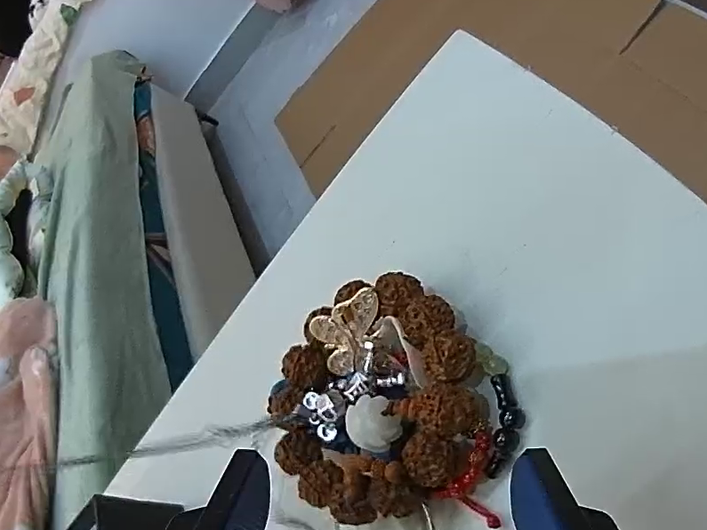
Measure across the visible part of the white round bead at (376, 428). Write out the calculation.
Physical span ≈ 1.9 cm
Opposite edges: (354, 403), (391, 444)
Apparent span = √((391 - 354)² + (444 - 403)²) = 55 px
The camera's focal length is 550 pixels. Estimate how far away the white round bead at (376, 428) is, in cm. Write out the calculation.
Depth = focal length × physical span / apparent span = 550 × 1.9 / 55 = 19.0 cm
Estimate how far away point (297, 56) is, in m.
1.302
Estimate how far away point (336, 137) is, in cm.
107.0
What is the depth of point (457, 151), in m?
0.221
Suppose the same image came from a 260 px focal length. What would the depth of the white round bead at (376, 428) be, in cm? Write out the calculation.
Depth = focal length × physical span / apparent span = 260 × 1.9 / 55 = 9.0 cm
